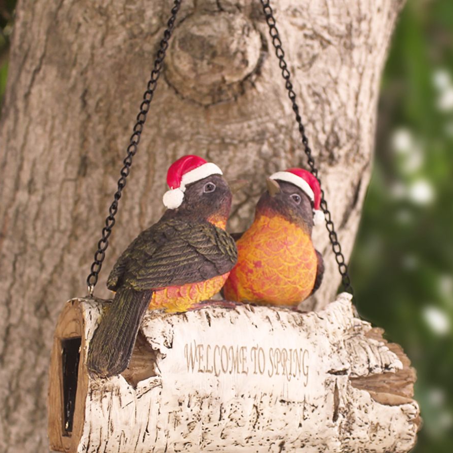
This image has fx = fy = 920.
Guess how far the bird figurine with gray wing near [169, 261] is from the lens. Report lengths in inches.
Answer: Close to 19.3 inches.
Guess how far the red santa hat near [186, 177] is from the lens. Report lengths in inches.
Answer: Close to 20.8 inches.
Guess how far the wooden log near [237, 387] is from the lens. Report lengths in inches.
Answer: Close to 19.7 inches.
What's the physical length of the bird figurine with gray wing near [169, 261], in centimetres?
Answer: Best guess, 12.8 centimetres.
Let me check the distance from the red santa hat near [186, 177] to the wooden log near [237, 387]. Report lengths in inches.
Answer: Looks like 4.9 inches.
